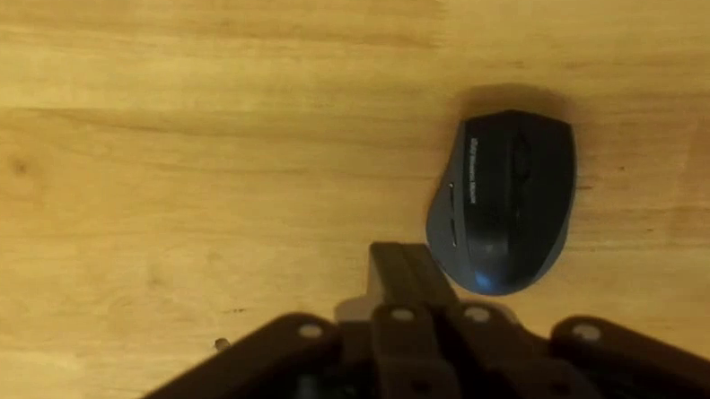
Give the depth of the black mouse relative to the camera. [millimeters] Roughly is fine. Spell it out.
three hundred thirteen millimetres
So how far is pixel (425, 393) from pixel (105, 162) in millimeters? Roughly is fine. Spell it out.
two hundred sixty-nine millimetres
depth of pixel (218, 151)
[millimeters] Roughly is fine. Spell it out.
three hundred twenty-six millimetres
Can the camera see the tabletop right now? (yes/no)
yes
